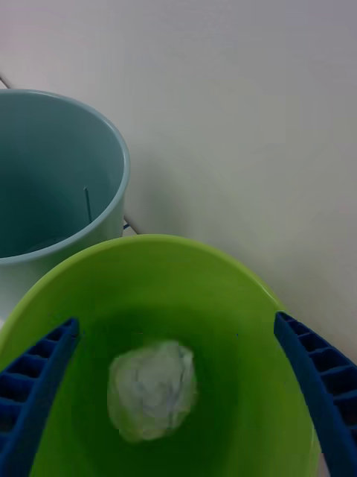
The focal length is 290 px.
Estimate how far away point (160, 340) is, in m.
0.283
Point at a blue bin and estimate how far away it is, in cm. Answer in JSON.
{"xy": [53, 185], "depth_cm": 33.8}
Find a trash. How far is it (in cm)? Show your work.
Location: (152, 388)
Endpoints: (107, 398), (196, 384)
Span in the image = sqrt((196 - 107)^2 + (398 - 384)^2) = 90 px
Real span: about 8.2 cm
Distance from the camera = focal length * real span / span in the image = 290 * 8.2 / 90 = 26.4 cm
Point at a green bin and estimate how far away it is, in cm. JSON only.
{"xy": [245, 298], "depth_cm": 20.0}
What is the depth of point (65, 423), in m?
0.210
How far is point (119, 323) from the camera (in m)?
0.253
